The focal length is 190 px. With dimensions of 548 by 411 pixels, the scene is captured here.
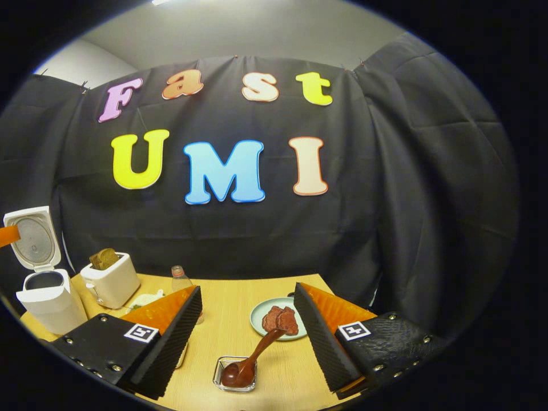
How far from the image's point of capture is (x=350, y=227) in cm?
81.7

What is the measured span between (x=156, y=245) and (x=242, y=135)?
2.204ft

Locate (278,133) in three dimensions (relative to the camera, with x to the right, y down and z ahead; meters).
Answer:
(0.030, -0.357, 0.755)

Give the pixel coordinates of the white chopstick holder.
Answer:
(112,282)

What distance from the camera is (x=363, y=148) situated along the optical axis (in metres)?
0.80

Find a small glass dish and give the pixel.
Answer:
(234, 388)

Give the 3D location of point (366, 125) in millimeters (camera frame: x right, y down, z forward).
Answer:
(508, -471, 799)

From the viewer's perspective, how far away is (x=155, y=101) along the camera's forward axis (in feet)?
2.01

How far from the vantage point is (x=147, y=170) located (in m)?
0.64

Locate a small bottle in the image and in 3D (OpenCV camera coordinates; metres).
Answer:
[177, 278], at (-0.224, 0.201, 0.362)

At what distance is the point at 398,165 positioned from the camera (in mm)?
701

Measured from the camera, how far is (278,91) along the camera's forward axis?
745mm

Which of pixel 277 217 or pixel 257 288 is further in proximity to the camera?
pixel 277 217

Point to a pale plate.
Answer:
(258, 314)

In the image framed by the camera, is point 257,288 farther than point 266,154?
No

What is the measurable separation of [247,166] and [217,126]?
0.25m

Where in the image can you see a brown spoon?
[254, 354]

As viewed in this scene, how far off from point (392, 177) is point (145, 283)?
3.892 ft

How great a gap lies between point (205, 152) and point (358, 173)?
702 millimetres

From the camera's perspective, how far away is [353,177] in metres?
0.81

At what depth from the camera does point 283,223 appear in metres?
0.78
